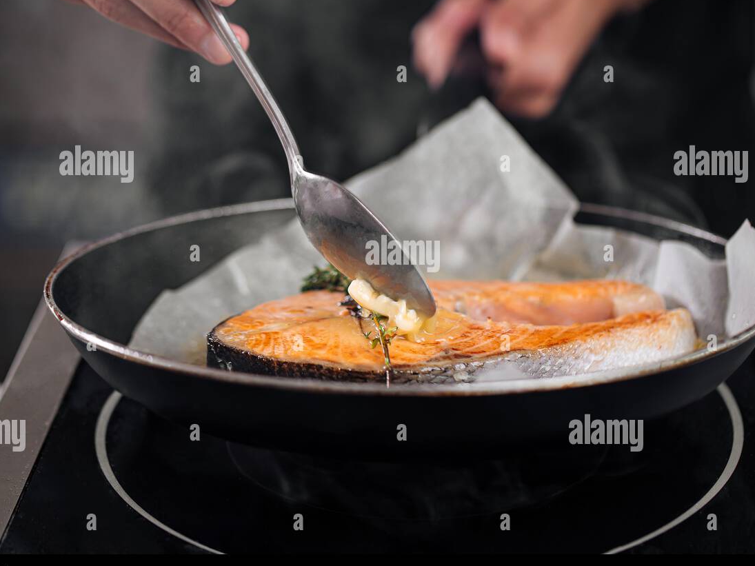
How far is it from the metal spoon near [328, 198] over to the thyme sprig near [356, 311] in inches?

1.8

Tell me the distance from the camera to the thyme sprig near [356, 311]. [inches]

19.3

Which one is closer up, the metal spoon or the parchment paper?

metal spoon

